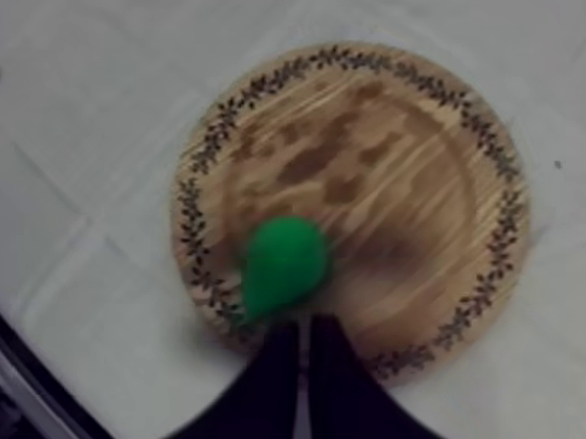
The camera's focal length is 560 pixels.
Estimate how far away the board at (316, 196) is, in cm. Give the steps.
Actual span ≈ 30.7 cm
Endpoints: (180, 161), (526, 252)
Span in pixels = √((526 - 180)² + (252 - 161)²) = 358 px
Distance from the camera = focal length × actual span / span in pixels = 560 × 30.7 / 358 = 48.0 cm
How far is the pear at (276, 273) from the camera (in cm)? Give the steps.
Actual span ≈ 6.6 cm
Endpoints: (240, 269), (325, 279)
Span in pixels = √((325 - 240)² + (279 - 269)²) = 86 px
Distance from the camera = focal length × actual span / span in pixels = 560 × 6.6 / 86 = 43.0 cm
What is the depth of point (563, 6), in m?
0.51
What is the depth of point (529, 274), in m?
0.45
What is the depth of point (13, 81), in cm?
52.7
